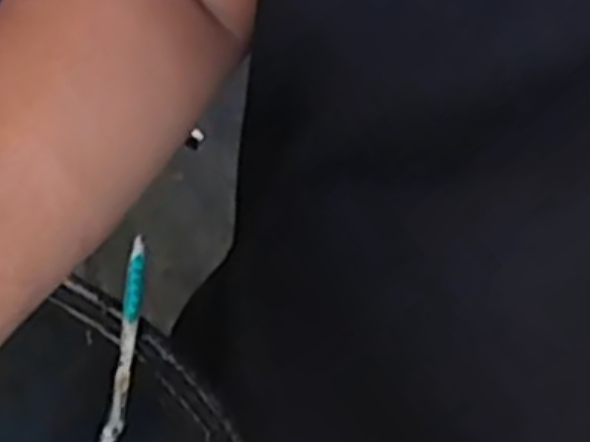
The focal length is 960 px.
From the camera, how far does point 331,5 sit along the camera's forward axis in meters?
0.31

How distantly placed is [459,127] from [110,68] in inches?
5.25

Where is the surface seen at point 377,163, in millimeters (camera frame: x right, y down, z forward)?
(27, -19, 327)

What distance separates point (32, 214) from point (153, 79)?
7.3cm

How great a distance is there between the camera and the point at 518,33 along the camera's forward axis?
0.822 feet

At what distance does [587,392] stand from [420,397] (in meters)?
0.10

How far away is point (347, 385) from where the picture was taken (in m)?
0.43

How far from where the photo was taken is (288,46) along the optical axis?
1.141 feet

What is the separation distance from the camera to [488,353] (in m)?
0.32

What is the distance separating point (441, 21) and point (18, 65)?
0.16 metres

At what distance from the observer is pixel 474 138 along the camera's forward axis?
0.919ft

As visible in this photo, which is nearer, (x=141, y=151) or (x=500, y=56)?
(x=500, y=56)

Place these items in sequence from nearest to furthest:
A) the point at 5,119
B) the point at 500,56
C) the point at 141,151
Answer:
the point at 500,56, the point at 5,119, the point at 141,151

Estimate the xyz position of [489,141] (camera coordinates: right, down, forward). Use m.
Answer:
(0.053, -0.022, 0.275)

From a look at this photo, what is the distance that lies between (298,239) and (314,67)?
10.2 centimetres

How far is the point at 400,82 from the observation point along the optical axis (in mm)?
296

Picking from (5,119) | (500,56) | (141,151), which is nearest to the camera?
(500,56)

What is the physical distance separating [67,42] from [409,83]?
12.8cm

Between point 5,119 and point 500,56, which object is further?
point 5,119

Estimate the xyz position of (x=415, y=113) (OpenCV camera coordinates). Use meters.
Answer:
(0.036, -0.032, 0.298)

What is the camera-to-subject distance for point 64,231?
347mm

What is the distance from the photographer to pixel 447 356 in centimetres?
34.0
